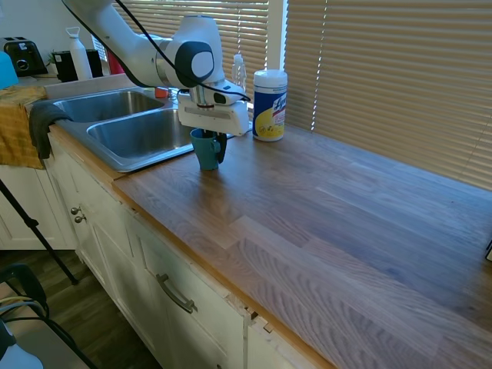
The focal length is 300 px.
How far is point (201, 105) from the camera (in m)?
0.715
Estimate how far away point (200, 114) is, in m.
0.747
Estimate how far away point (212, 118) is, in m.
0.731
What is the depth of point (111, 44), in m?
0.556
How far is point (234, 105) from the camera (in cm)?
67.7
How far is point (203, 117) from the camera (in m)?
0.745
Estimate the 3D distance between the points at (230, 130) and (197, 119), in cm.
9.9
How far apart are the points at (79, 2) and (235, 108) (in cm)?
33.7
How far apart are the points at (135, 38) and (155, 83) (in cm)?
9.2
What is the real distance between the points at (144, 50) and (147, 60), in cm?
2.1
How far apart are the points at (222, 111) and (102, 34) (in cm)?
27.7
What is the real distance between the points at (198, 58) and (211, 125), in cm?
19.1
